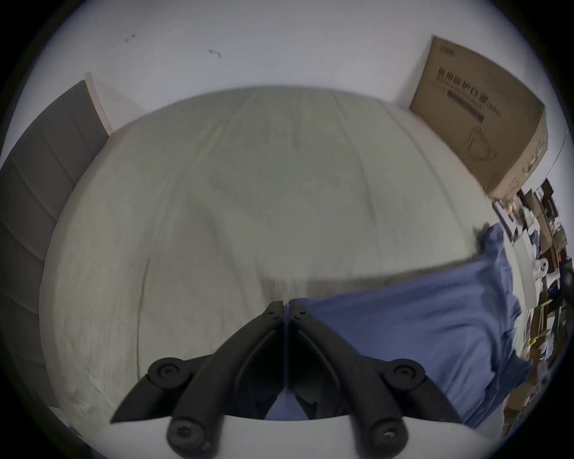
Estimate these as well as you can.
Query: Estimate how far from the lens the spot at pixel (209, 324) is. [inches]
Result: 5.3 inches
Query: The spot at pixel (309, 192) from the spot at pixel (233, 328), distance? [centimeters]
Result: 18.1 centimeters
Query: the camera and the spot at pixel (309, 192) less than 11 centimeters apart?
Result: no
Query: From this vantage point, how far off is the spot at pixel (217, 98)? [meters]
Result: 0.427 meters
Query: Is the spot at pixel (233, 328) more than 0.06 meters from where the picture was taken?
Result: yes
